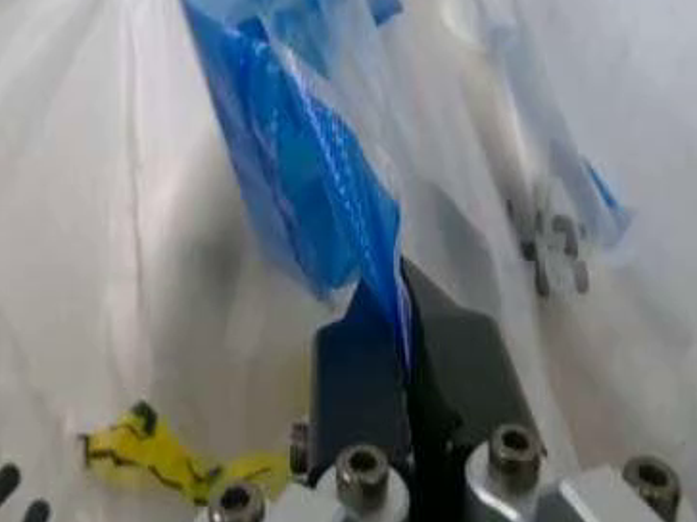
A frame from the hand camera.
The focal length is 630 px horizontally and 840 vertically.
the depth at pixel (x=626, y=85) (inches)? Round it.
12 inches.
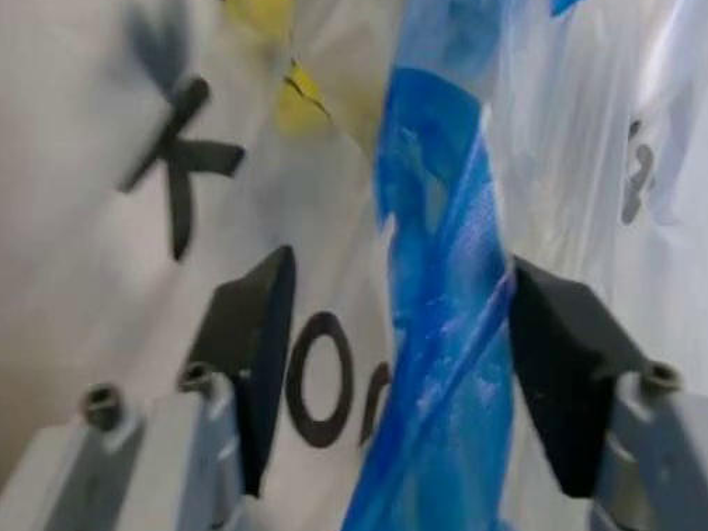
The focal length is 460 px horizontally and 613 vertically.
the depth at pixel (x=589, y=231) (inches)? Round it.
8 inches.
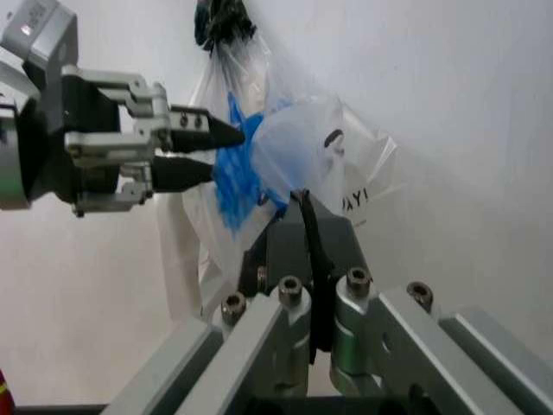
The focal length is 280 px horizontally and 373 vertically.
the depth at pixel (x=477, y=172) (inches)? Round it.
16 inches.
